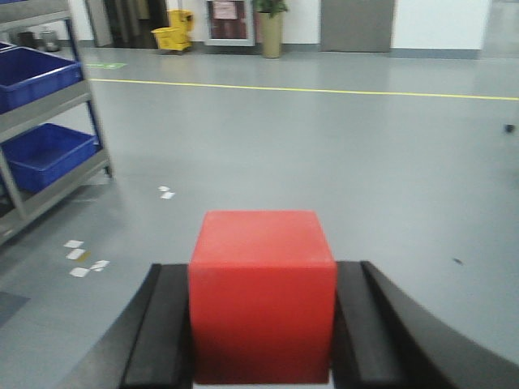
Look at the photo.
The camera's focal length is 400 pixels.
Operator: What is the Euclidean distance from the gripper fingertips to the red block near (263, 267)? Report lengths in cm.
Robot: 3.3 cm
